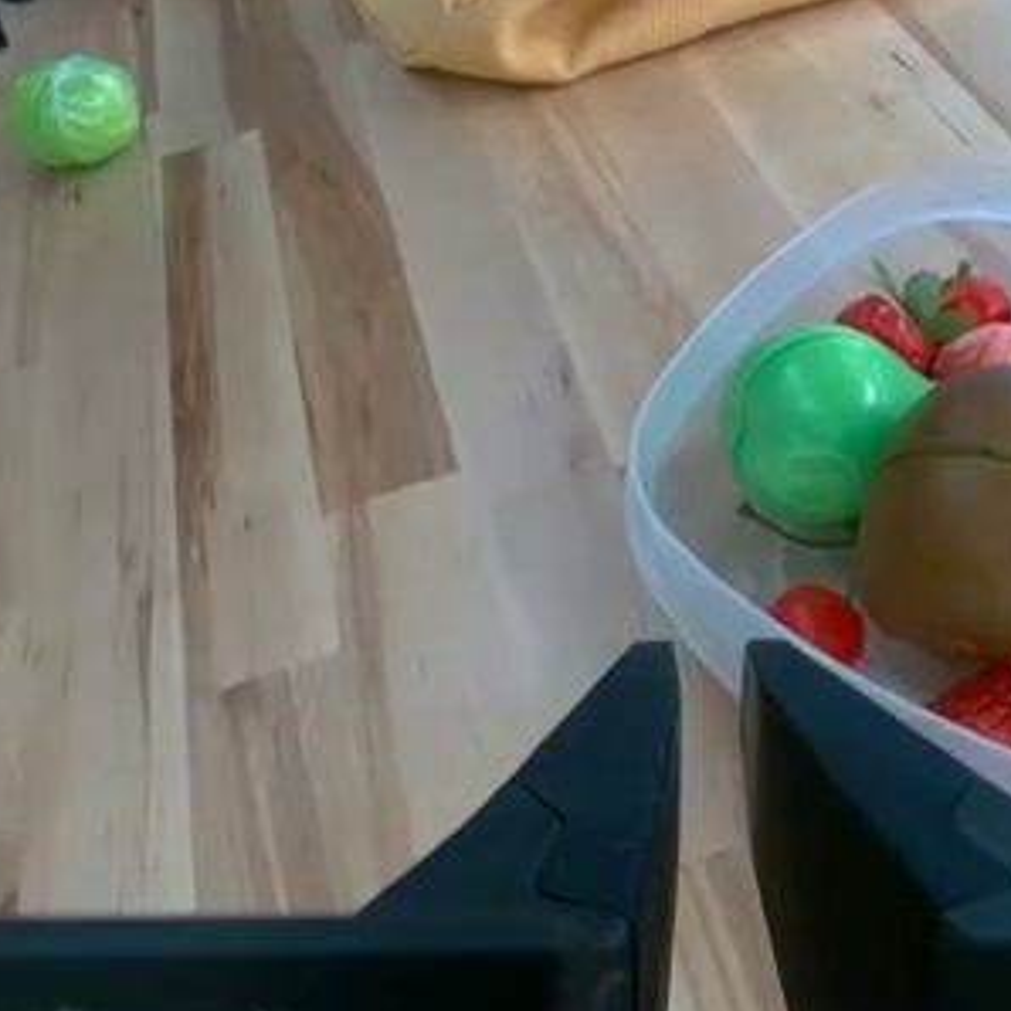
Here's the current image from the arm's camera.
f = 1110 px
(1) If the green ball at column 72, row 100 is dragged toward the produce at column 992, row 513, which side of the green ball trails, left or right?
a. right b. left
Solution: b
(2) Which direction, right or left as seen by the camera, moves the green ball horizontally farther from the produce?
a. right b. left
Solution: b
